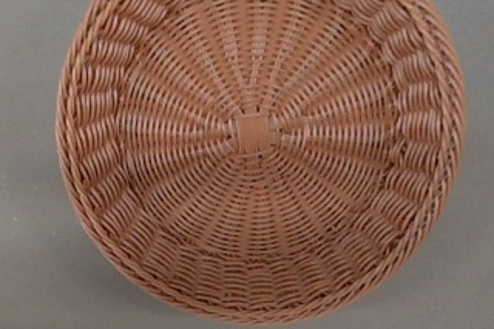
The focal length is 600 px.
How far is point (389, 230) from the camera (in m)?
0.464
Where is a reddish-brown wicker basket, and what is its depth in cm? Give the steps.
Location: (260, 111)
Endpoints: (59, 118), (463, 118)
Apparent size = 463 - 59 = 404 px
True size: about 28.6 cm
Depth = focal length * true size / apparent size = 600 * 28.6 / 404 = 42.5 cm
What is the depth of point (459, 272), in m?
0.513
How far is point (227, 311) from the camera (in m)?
0.483
